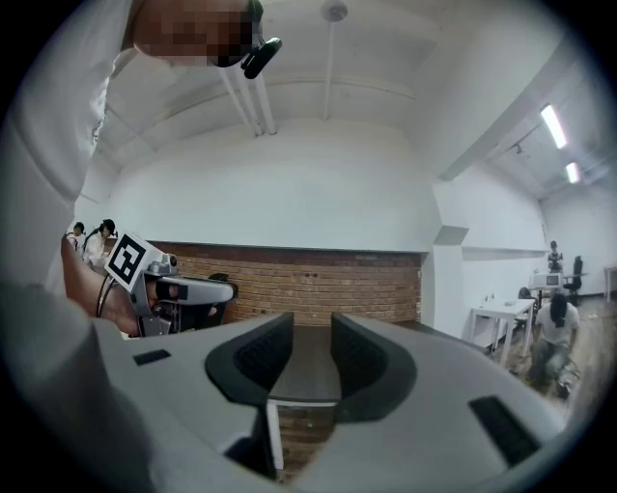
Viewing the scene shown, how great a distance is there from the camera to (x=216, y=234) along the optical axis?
124.1cm

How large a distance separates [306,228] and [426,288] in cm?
126.9

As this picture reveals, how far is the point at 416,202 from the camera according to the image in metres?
1.216

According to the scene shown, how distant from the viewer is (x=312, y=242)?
3.909 ft

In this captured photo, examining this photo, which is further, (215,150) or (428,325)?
(215,150)

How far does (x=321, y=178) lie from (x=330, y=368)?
1432mm

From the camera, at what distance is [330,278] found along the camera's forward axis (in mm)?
1268

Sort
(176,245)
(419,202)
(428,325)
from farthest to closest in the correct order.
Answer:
1. (176,245)
2. (419,202)
3. (428,325)

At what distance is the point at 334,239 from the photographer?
1188 millimetres

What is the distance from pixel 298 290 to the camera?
1257 millimetres

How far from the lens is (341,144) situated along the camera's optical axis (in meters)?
1.381

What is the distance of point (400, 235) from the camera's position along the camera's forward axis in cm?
116.7

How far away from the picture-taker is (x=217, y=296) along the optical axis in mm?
160

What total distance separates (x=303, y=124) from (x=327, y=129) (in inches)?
12.15

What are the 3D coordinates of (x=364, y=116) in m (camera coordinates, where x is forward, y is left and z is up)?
(1.385, -0.692, 1.635)

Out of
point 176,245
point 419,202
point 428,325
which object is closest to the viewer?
point 428,325

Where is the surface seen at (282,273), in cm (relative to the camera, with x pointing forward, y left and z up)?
(129.2, 23.4, -24.3)

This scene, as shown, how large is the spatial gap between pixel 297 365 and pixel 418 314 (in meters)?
1.260

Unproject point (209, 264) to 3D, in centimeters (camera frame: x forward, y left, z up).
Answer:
(133.4, 102.0, -19.0)

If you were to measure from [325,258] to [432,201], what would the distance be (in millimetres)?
1128

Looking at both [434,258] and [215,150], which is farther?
[215,150]

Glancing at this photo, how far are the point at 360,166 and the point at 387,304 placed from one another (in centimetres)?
136.8

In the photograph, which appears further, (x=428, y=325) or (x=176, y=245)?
(x=176, y=245)
